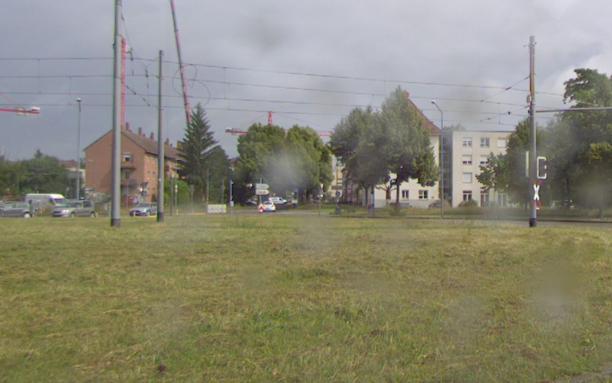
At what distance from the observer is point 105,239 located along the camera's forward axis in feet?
44.2

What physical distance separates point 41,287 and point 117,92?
755 inches

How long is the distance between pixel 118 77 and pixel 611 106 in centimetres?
3720

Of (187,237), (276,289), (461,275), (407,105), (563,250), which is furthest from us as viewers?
(407,105)

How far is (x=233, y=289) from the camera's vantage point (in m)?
7.77

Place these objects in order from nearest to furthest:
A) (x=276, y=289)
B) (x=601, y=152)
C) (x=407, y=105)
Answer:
(x=276, y=289)
(x=601, y=152)
(x=407, y=105)

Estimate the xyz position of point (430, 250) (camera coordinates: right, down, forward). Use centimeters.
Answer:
(231, 105, 1137)

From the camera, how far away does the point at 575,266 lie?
31.2 ft

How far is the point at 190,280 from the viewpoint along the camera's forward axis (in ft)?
28.4

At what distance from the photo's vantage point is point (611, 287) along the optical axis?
24.6 ft

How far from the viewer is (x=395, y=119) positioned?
192ft

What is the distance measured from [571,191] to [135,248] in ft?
200

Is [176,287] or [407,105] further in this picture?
[407,105]

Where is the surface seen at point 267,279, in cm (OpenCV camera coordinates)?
(-49, 116, 878)

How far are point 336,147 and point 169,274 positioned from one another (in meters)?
62.8

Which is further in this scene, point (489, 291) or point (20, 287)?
point (20, 287)

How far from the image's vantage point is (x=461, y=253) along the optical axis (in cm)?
1114

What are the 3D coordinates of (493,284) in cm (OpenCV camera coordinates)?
(243, 117, 785)

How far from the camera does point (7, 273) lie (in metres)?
9.35

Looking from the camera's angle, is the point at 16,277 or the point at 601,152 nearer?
the point at 16,277

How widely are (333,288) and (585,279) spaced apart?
3.47 m

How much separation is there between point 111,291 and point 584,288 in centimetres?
575

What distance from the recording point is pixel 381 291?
7537 millimetres
